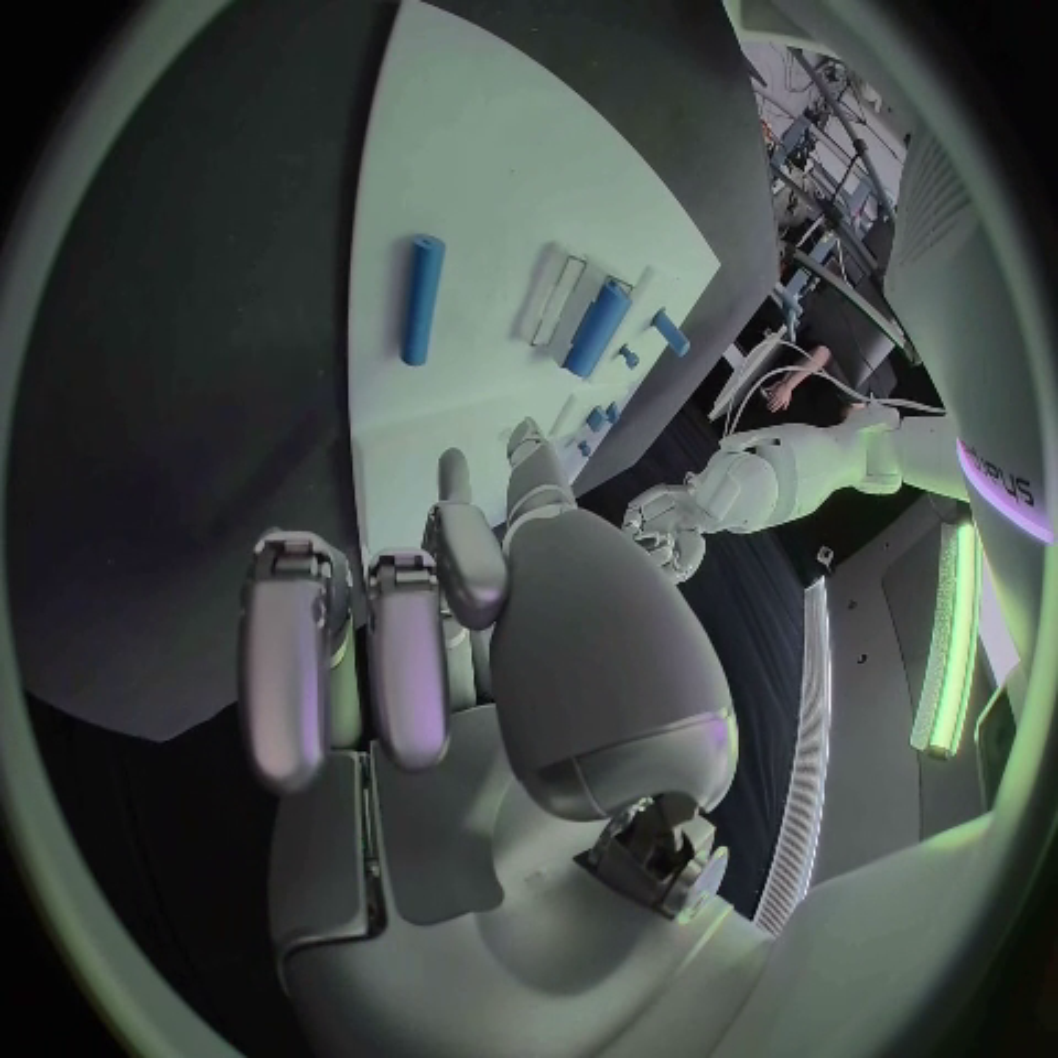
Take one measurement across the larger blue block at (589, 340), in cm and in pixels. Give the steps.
Real span: about 6.1 cm
Endpoints: (572, 371), (621, 285)
Span in the image = sqrt((621 - 572)^2 + (371 - 285)^2) = 99 px
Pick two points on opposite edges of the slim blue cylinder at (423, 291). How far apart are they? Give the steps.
Real span: about 4.9 cm
Endpoints: (414, 365), (430, 236)
Span in the image = sqrt((430 - 414)^2 + (365 - 236)^2) = 130 px
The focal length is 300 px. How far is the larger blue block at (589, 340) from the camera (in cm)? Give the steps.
Distance = focal length * real span / span in the image = 300 * 6.1 / 99 = 18.5 cm
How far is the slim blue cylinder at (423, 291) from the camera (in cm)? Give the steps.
Distance = focal length * real span / span in the image = 300 * 4.9 / 130 = 11.3 cm
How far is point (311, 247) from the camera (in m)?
0.077
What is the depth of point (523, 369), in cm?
21.6
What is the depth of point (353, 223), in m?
0.080
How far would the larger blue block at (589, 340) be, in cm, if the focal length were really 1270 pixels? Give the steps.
Distance = focal length * real span / span in the image = 1270 * 6.1 / 99 = 78.3 cm
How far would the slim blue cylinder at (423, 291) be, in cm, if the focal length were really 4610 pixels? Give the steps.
Distance = focal length * real span / span in the image = 4610 * 4.9 / 130 = 173.8 cm
